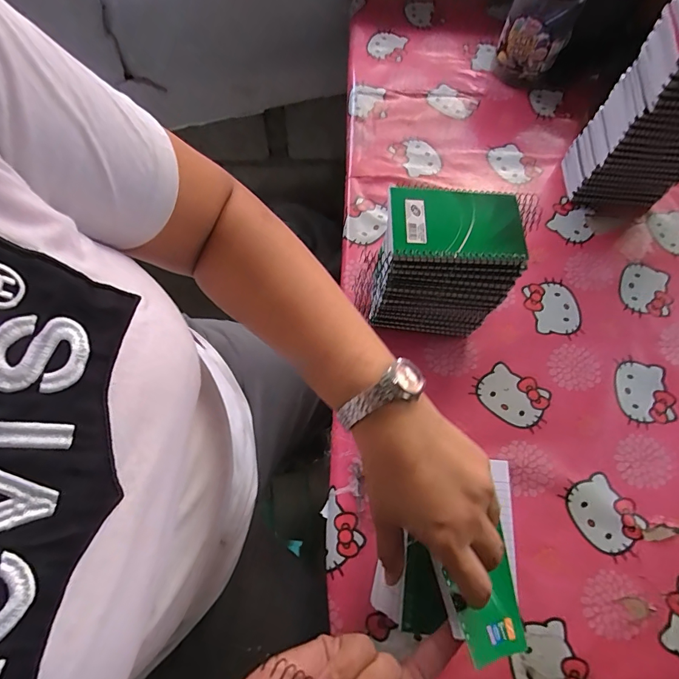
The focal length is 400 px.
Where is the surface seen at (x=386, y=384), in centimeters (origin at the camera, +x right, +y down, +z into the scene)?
(3.1, 3.0, 26.3)

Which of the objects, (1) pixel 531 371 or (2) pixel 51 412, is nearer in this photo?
(2) pixel 51 412

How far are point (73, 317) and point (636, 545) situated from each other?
1.853 feet

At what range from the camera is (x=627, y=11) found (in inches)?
24.30

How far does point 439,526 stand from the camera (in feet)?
0.82

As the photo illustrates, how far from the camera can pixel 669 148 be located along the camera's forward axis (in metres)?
0.52

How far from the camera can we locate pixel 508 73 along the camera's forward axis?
2.304 feet

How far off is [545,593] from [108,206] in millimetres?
522

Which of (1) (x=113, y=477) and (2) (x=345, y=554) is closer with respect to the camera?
(1) (x=113, y=477)

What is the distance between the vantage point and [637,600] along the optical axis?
41.5 centimetres

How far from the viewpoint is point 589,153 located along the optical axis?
57.5 cm

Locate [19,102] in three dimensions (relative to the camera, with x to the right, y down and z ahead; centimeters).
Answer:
(-14.2, -10.6, 18.4)

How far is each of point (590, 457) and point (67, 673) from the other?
510 millimetres

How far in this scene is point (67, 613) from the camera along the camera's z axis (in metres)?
0.17

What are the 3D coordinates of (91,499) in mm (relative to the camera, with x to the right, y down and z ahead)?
(-113, 74, 187)

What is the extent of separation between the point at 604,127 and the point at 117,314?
2.125 feet

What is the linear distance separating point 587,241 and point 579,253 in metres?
0.03

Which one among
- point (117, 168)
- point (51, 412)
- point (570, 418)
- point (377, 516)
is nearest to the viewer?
point (51, 412)

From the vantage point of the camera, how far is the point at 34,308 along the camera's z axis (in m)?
0.18

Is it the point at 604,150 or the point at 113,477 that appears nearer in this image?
the point at 113,477

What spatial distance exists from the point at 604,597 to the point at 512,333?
1.001 feet

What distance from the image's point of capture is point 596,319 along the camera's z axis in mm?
542

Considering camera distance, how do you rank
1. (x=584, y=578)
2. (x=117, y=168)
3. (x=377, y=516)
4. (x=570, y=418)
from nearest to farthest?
(x=117, y=168) < (x=377, y=516) < (x=584, y=578) < (x=570, y=418)
